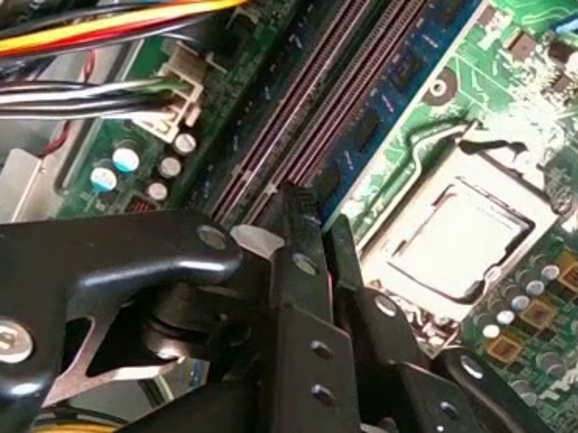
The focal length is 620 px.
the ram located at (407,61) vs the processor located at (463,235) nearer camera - the ram
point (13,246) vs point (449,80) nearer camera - point (13,246)
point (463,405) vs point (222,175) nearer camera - point (463,405)
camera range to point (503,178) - 7.9 inches
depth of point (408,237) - 8.1 inches
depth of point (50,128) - 7.8 inches
